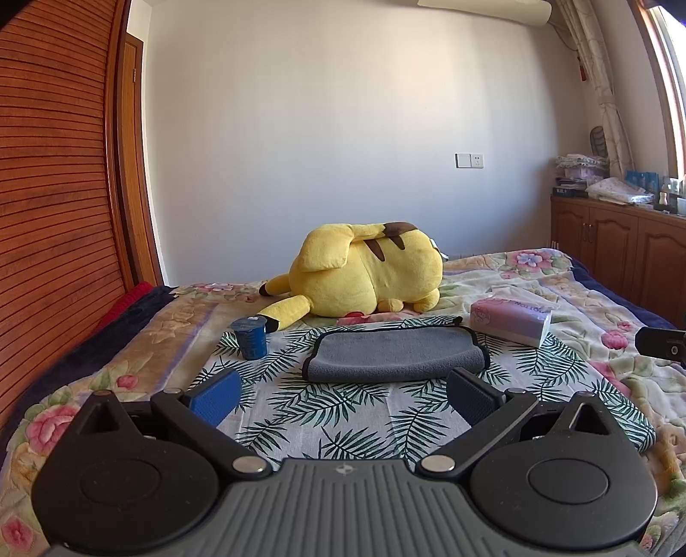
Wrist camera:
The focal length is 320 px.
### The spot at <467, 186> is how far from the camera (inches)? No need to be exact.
Approximately 67 in

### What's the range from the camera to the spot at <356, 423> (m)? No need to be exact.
Approximately 0.40 m

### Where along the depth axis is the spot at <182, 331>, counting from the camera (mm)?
Approximately 692 mm

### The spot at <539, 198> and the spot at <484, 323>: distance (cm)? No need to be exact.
Approximately 162 cm

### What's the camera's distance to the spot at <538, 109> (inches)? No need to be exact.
Approximately 59 in

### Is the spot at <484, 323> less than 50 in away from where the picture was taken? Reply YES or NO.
YES

